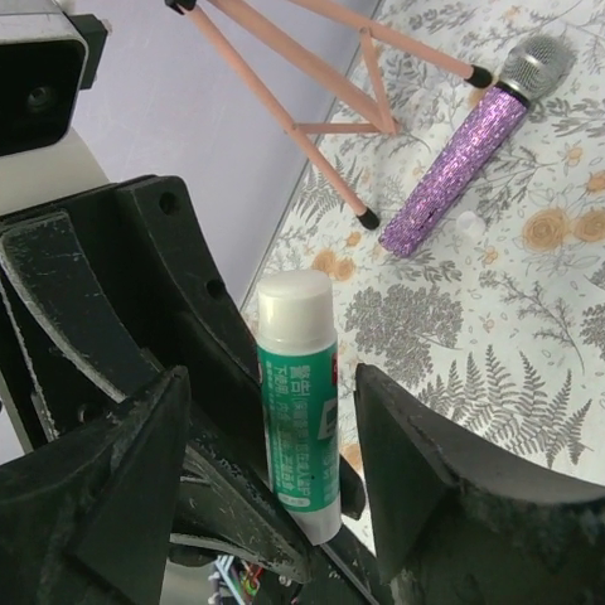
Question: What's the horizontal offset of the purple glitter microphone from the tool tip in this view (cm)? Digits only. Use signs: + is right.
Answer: +18.9

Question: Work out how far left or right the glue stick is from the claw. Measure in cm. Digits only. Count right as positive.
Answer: +0.7

